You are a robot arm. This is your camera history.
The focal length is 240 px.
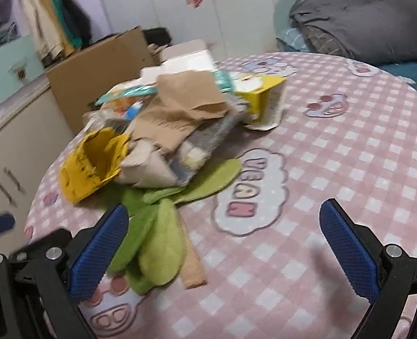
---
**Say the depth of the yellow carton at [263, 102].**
around 233 millimeters

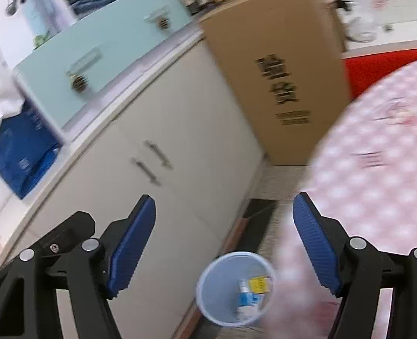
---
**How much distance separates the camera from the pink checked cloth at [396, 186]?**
around 163 millimeters

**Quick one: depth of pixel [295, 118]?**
around 939 millimeters

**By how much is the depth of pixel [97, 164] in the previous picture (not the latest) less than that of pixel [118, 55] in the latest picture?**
482 millimeters

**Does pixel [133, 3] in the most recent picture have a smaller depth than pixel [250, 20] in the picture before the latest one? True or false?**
true

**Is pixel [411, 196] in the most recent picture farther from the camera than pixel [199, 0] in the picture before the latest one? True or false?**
false

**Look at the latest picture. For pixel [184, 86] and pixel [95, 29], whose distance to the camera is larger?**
pixel [184, 86]

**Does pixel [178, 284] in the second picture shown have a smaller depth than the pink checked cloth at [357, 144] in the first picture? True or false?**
false

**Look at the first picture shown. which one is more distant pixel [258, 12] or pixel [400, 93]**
pixel [258, 12]

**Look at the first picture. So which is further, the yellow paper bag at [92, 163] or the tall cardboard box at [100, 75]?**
the tall cardboard box

